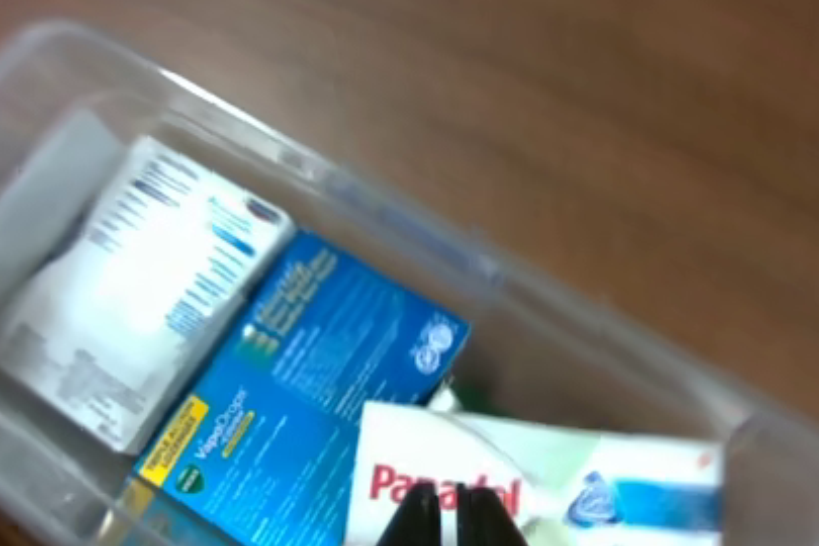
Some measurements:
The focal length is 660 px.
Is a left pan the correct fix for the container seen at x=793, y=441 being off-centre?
No.
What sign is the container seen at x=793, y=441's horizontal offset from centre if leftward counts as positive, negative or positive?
Negative.
